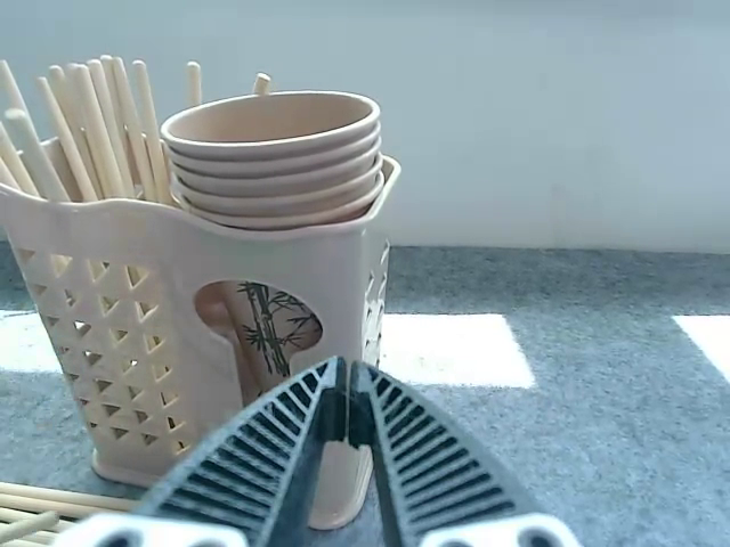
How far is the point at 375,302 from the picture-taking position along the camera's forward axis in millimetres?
214

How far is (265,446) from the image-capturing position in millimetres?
100

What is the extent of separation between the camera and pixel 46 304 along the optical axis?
0.679ft

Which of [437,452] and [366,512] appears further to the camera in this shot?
[366,512]

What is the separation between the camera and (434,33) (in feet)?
1.308

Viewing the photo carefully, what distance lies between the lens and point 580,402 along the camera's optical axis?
324 millimetres

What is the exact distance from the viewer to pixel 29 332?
357 mm

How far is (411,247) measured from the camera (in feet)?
1.624

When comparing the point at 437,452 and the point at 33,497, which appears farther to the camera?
the point at 33,497

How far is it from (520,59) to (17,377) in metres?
0.422

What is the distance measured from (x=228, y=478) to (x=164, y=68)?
393 millimetres

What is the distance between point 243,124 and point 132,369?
0.366ft

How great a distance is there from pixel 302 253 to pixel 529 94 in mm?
336

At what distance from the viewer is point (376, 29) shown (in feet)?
1.294

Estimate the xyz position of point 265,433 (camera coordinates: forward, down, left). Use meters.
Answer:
(0.102, 0.032, 0.022)

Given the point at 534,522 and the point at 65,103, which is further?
the point at 65,103

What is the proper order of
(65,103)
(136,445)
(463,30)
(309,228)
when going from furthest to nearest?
1. (463,30)
2. (136,445)
3. (65,103)
4. (309,228)

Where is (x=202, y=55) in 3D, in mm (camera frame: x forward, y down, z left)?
(398, -169, 136)

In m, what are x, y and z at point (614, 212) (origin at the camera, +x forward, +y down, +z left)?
(0.492, -0.059, -0.225)

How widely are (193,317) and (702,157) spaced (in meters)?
0.469

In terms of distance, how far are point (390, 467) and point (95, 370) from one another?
0.178m

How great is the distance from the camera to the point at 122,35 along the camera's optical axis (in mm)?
387

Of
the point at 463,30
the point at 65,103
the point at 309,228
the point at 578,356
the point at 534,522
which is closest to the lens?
the point at 534,522
